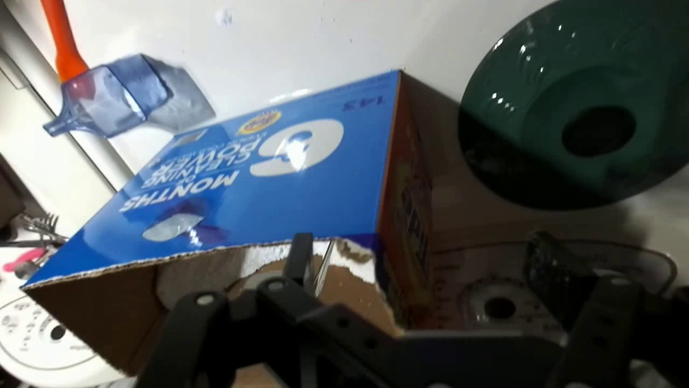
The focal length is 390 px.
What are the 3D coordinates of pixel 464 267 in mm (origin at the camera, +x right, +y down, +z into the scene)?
(150, 90, 506)

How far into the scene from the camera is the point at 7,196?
58.2 cm

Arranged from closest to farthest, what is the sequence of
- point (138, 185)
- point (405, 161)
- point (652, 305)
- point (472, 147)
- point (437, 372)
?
1. point (437, 372)
2. point (652, 305)
3. point (405, 161)
4. point (138, 185)
5. point (472, 147)

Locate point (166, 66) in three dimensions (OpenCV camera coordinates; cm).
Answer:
(-20.1, -14.5, 43.9)

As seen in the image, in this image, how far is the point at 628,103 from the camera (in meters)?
0.371

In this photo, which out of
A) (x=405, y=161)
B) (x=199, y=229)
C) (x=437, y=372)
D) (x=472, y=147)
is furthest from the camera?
(x=472, y=147)

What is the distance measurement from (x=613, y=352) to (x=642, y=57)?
1.214 feet

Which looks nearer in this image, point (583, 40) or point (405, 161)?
point (405, 161)

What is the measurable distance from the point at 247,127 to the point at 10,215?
1.459ft

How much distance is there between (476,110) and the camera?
0.407m

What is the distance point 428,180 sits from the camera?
445 millimetres

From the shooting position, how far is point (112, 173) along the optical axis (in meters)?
0.548

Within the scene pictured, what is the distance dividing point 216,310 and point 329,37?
1.135 feet

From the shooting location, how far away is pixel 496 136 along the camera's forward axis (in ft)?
1.367

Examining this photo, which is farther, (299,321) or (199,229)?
(199,229)

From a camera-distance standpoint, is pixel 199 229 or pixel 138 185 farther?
pixel 138 185

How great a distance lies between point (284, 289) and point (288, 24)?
1.126 feet

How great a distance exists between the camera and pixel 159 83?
438 mm

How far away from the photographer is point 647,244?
0.456 metres

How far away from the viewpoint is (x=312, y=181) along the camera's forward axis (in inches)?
10.48

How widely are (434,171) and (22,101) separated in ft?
1.652

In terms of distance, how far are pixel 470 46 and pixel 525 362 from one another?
1.144 feet

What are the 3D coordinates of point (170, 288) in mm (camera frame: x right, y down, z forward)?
(-186, 96, 415)
